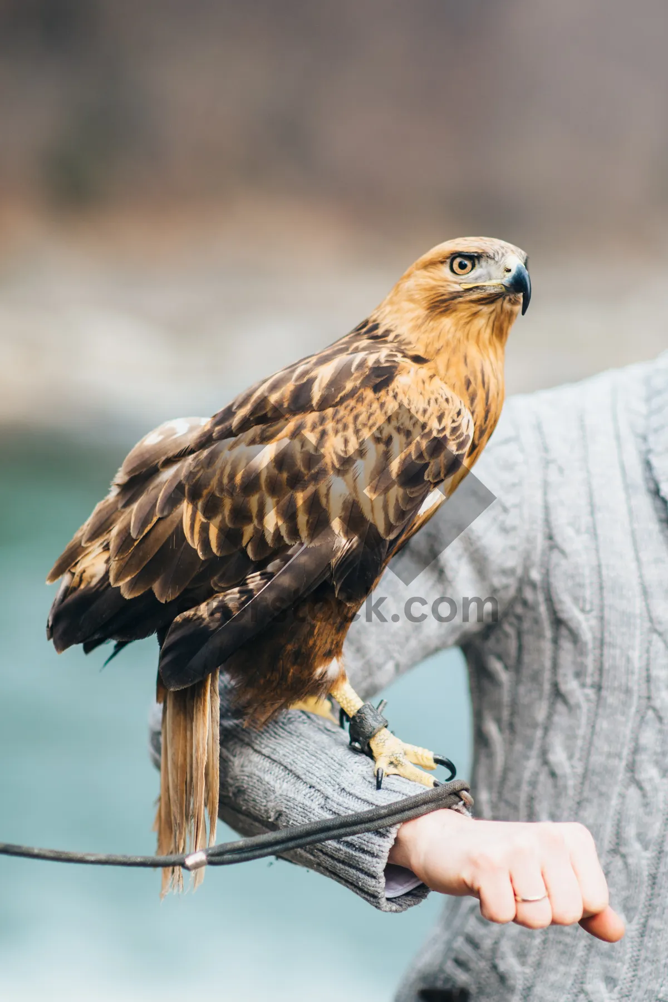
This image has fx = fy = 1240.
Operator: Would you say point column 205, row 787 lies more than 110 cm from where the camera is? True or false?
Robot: False.
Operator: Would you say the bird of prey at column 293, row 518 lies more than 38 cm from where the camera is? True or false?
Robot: True.
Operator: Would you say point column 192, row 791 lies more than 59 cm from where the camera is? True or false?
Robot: True.
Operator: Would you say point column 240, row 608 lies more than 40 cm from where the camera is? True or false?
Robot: True.
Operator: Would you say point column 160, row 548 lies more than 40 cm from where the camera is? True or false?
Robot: True.
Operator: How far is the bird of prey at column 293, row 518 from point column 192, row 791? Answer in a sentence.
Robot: The straight-line distance between the bird of prey at column 293, row 518 and point column 192, row 791 is 20.0 cm.
